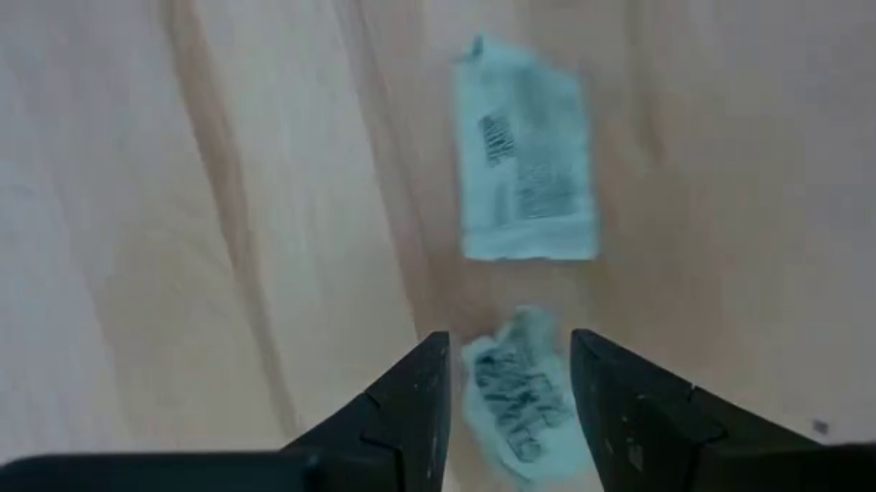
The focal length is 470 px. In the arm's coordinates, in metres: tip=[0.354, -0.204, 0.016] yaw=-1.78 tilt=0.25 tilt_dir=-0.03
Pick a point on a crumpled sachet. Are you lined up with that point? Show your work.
Crumpled sachet: at (521, 410)
Where the gripper would land: (504, 326)
Gap right in the image ≈ 0.005 m
Gap up in the image ≈ -0.022 m
Image right, in the arm's axes = (cos(yaw), sin(yaw)) = (cos(-1.78), sin(-1.78)) = (-0.208, -0.978)
Image up, in the arm's axes = (-sin(yaw), cos(yaw)) = (0.978, -0.208)
Move = gap right × image right + gap up × image up = 0.005 × (-0.208, -0.978) + (-0.022) × (0.978, -0.208) = (-0.023, 0.000) m
Goal = tip + move = (0.354, -0.204) + (-0.023, 0.000) = (0.331, -0.204) m
Length of the move = √((-0.023)² + 0.000²) = 0.023 m
Lined up (within 0.02 m)? 0.023 ≥ 0.02, so no
